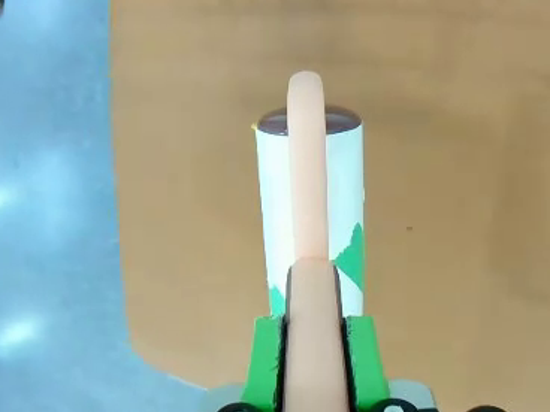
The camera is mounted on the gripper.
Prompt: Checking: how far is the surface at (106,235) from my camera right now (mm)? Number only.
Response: 1576

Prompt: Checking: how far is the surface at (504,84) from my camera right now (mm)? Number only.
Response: 294

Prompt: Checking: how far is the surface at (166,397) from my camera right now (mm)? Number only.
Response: 1666

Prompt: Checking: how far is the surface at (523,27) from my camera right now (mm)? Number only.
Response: 279

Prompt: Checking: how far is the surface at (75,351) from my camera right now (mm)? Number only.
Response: 1821

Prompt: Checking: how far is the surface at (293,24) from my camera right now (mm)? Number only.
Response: 345

